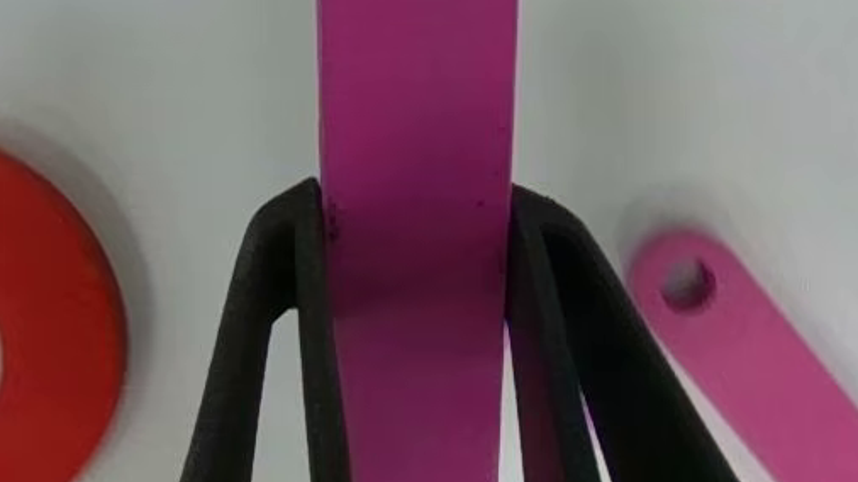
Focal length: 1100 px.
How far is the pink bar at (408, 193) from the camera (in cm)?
11.7
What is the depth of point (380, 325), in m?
0.124
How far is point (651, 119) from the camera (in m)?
0.178
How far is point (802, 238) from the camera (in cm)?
18.1
